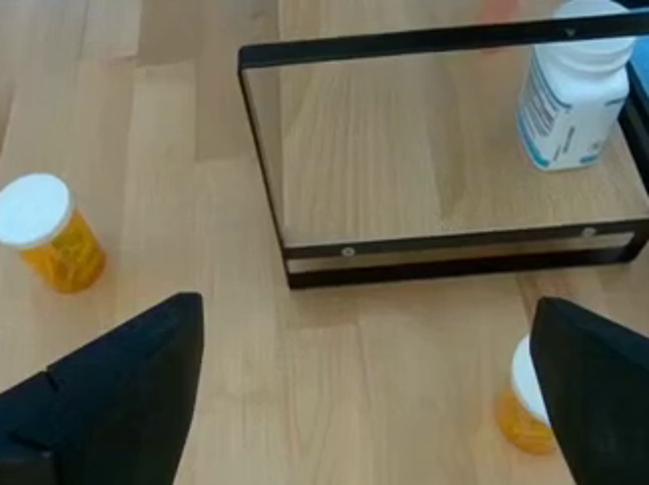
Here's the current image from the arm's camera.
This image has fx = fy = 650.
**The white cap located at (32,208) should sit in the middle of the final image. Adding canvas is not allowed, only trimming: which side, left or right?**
right

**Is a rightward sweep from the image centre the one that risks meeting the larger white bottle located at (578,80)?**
yes

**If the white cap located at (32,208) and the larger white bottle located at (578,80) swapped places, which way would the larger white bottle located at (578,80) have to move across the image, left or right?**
left

